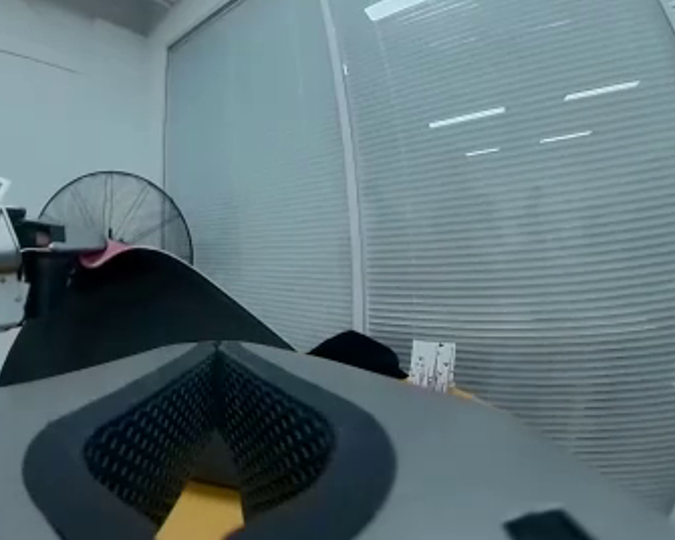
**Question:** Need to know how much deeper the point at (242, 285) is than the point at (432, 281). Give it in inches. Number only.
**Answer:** 11.8

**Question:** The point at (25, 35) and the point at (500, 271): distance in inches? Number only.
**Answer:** 90.9

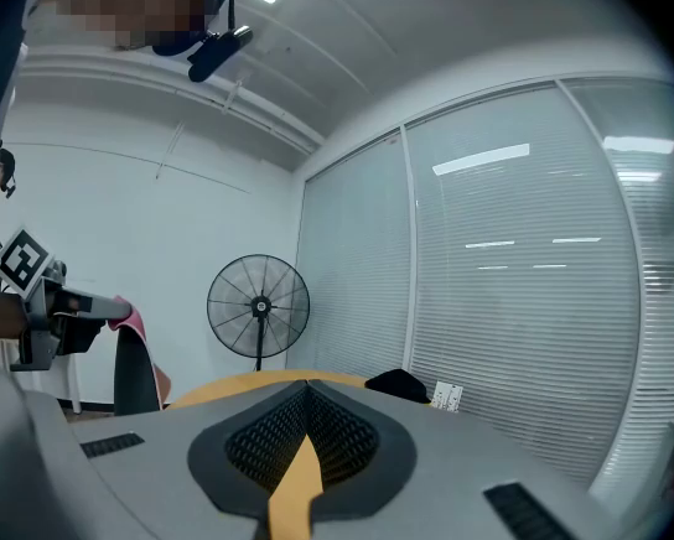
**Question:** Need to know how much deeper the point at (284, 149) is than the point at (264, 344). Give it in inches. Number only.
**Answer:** 29.4

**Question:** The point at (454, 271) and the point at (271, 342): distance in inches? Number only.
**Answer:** 48.5

